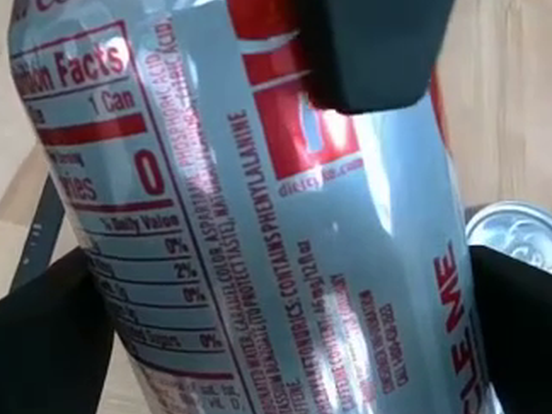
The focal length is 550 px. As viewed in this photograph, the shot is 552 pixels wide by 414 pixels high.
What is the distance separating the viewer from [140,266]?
72mm

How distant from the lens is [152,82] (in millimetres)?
61

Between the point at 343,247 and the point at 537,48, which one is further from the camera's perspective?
the point at 537,48

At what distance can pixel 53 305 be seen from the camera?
0.07 m

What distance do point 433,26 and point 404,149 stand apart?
15 millimetres

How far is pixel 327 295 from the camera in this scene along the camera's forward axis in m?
0.07

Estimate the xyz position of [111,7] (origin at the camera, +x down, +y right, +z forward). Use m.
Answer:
(-0.022, -0.018, 0.060)

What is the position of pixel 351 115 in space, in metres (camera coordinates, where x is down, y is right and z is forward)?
(-0.011, 0.009, 0.064)

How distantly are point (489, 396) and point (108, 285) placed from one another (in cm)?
6.4

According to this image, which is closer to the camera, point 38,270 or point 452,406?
point 452,406

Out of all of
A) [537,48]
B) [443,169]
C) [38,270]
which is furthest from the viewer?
[537,48]

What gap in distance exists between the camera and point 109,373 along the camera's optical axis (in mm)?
315

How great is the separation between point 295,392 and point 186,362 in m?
0.01

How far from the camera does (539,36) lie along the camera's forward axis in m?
0.51

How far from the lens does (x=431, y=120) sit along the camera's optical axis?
0.246 feet

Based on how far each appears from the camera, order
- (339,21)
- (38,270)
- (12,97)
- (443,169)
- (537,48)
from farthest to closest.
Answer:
1. (537,48)
2. (12,97)
3. (38,270)
4. (443,169)
5. (339,21)

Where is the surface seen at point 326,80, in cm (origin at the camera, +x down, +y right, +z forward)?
(-1.4, 0.6, 6.2)

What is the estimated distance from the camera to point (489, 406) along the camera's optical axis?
3.68 inches

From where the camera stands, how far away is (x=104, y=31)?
60 millimetres

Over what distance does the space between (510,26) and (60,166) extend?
0.53 metres

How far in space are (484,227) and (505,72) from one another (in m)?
0.30

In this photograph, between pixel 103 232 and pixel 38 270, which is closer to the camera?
pixel 103 232
